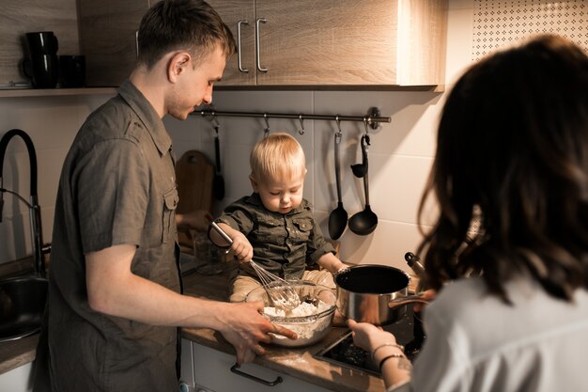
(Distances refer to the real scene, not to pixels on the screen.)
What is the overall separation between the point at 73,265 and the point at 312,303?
2.01ft

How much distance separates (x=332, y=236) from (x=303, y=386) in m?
0.66

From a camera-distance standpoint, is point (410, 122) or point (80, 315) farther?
point (410, 122)

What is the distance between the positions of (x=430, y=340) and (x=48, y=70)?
1.67 m

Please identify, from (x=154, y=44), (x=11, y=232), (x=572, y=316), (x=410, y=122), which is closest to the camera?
(x=572, y=316)

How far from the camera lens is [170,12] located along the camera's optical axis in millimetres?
1256

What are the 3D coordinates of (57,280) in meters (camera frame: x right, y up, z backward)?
(-0.52, -0.19, -1.28)

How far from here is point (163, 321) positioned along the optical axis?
1.18 meters

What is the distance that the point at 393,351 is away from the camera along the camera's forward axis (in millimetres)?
1066

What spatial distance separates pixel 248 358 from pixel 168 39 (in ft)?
2.45

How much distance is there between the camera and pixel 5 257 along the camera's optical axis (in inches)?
81.7

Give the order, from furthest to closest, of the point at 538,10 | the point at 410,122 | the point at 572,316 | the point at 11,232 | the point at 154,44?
the point at 11,232 → the point at 410,122 → the point at 538,10 → the point at 154,44 → the point at 572,316

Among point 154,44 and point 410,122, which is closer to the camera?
point 154,44

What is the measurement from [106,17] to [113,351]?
1195 millimetres

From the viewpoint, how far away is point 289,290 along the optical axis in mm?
1553

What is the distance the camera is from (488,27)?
5.08 feet

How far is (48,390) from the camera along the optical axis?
1.49 meters

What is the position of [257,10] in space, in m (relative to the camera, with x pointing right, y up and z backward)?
(-0.10, 0.51, -1.59)

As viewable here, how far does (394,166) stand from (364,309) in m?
0.60

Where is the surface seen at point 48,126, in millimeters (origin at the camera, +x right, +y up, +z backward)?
(-924, 261, -2178)

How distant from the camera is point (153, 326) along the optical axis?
134 centimetres

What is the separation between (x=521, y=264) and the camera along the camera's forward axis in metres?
0.66

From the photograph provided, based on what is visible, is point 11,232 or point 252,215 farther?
point 11,232
